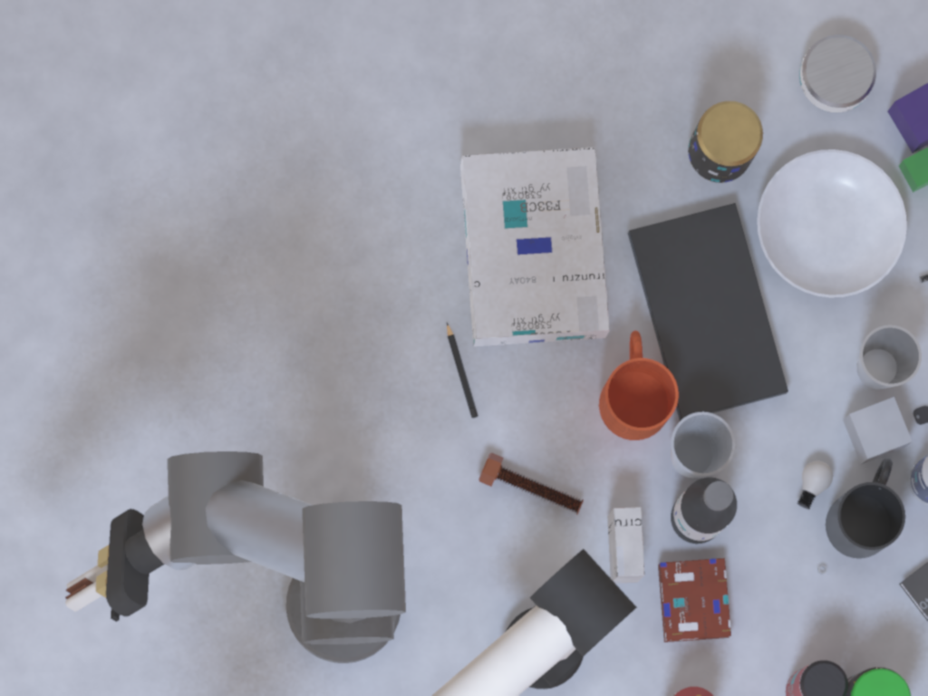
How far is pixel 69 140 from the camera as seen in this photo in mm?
4536

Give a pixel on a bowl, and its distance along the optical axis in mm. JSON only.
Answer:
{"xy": [832, 223], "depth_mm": 4558}

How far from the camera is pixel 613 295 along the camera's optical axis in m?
4.539

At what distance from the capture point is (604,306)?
4476mm

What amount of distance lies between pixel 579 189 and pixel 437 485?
36.8 cm

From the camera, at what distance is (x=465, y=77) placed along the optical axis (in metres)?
4.568

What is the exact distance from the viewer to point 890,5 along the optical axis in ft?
15.100

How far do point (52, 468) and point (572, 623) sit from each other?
93.2 cm

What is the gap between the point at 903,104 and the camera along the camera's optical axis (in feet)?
14.858

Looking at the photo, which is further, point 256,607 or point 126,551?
point 256,607

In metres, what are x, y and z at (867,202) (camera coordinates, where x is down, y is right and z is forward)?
(-0.166, 0.460, 4.561)

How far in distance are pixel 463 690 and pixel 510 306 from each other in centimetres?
78.4

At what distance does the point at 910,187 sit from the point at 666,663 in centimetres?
61.3

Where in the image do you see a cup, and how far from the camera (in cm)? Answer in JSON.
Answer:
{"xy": [888, 357], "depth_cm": 453.9}

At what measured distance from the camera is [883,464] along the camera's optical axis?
14.661ft

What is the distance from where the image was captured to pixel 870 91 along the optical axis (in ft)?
14.947

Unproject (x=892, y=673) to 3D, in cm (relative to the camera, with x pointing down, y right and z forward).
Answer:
(35.4, 46.5, 435.0)

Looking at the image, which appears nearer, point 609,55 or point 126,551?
point 126,551
